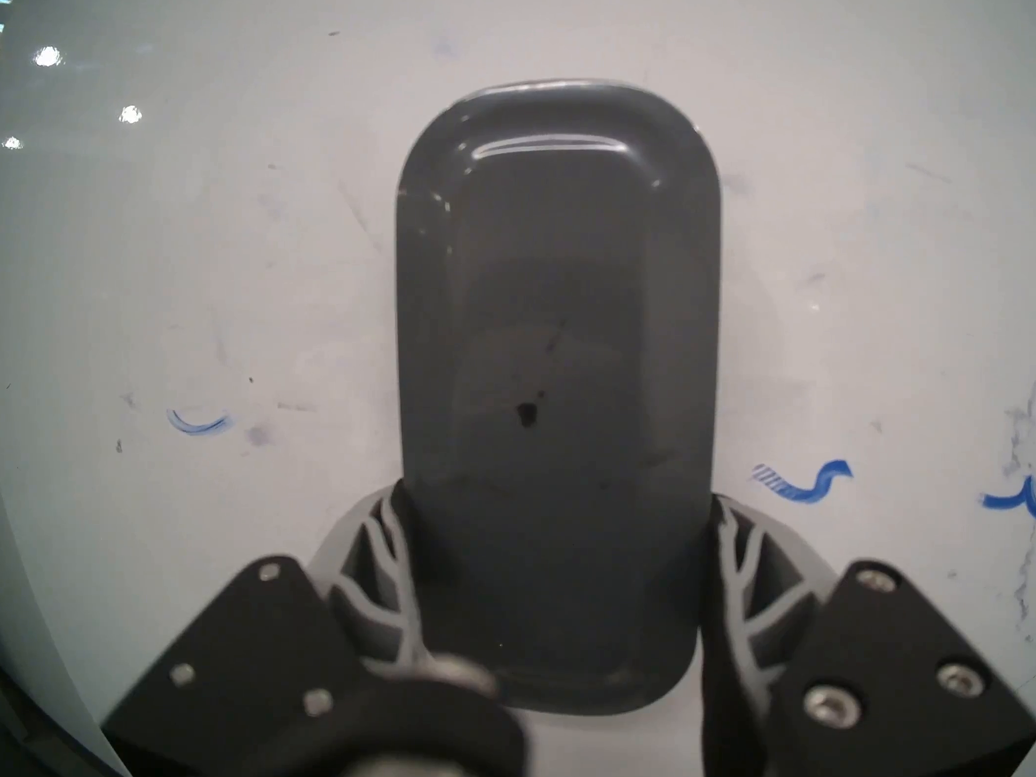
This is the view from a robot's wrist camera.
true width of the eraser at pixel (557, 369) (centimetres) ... 6.1
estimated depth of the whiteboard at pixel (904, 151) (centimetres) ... 9.2
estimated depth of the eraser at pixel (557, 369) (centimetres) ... 8.7
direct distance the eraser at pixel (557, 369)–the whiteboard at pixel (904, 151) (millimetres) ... 86
